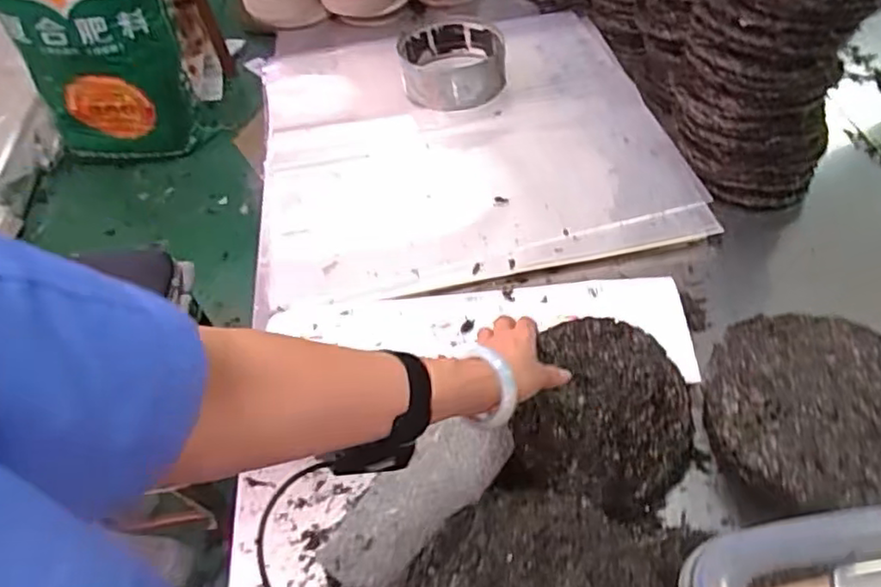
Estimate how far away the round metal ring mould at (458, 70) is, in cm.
117.5
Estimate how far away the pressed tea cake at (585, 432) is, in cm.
71.9
